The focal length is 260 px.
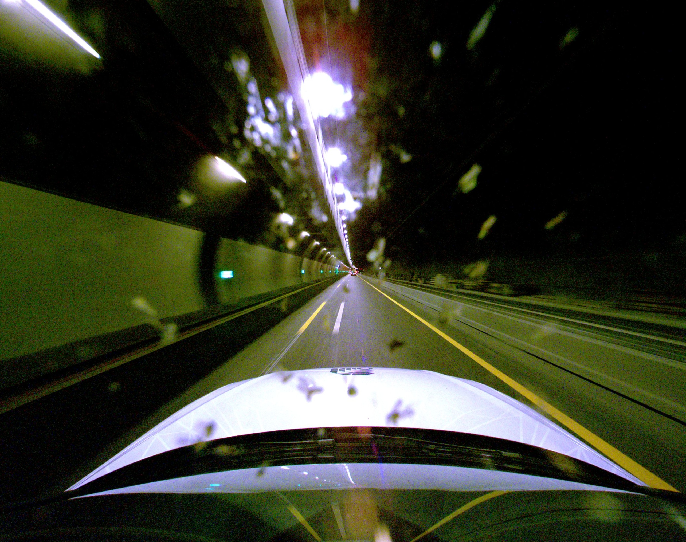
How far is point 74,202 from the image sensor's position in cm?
559

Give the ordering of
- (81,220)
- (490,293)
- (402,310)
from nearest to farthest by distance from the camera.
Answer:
(81,220), (402,310), (490,293)

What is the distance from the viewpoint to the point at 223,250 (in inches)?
483

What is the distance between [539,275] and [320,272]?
38080mm

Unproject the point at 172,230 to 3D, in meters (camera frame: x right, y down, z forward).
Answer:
(-5.60, -1.34, 8.66)

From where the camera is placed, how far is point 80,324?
577 centimetres

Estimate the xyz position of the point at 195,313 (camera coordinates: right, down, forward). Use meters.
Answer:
(-5.18, 1.45, 9.21)

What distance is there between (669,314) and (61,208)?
54.5 feet

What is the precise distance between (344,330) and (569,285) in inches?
493

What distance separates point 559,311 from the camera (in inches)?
373

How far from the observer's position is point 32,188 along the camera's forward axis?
488 centimetres

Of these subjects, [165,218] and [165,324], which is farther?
[165,218]

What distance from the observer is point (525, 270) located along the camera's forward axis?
15891 millimetres

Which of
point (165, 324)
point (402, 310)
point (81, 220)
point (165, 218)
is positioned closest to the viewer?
point (81, 220)

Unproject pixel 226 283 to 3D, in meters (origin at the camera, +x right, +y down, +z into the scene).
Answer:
(-5.60, 0.59, 12.63)

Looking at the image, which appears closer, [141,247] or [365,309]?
[141,247]

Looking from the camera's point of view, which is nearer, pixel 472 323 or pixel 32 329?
pixel 32 329

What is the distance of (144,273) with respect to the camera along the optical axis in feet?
25.5

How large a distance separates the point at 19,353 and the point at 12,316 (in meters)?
0.65

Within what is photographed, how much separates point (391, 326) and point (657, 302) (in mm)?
9657

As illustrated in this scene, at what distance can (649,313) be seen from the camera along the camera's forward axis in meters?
8.39

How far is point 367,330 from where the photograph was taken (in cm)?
665

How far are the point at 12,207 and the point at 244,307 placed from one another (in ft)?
22.5
